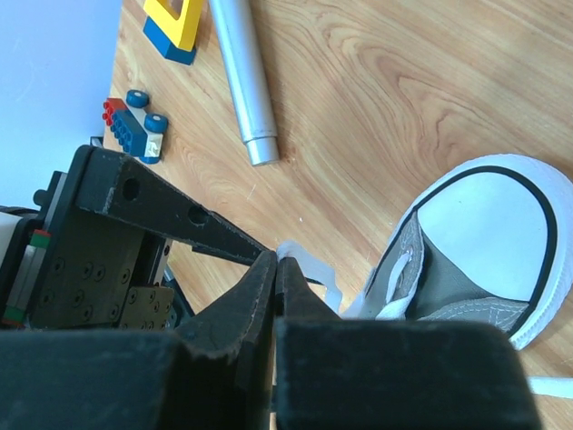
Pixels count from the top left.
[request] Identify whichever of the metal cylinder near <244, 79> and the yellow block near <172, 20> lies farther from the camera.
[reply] the yellow block
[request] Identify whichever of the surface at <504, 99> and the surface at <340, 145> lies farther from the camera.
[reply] the surface at <340, 145>
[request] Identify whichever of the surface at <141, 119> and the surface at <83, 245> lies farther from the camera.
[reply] the surface at <141, 119>
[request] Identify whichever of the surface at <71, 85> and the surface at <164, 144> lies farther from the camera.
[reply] the surface at <71, 85>
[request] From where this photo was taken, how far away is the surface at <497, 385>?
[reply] about 0.030 m
